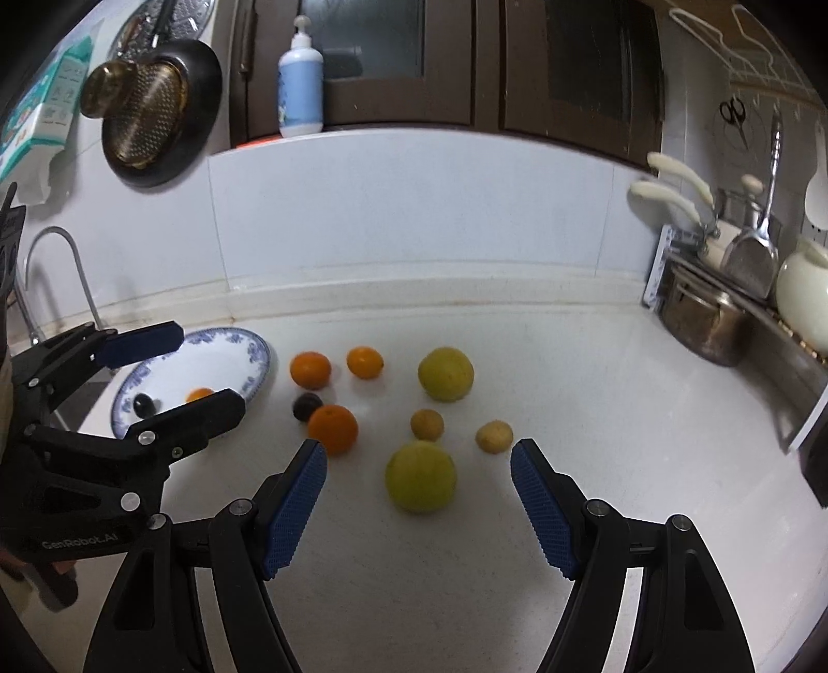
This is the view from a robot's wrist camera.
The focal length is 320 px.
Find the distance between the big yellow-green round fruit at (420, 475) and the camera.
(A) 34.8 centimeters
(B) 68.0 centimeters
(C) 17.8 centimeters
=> C
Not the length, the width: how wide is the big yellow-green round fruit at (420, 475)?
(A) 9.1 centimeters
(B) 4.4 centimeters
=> B
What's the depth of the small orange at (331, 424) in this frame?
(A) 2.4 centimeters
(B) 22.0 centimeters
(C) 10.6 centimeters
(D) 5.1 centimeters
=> B
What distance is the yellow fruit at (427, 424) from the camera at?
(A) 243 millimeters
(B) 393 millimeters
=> A
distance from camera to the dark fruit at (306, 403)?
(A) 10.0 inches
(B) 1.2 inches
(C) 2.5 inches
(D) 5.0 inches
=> A
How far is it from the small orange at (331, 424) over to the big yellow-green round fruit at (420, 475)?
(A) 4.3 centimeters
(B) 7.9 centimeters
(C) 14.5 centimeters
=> B
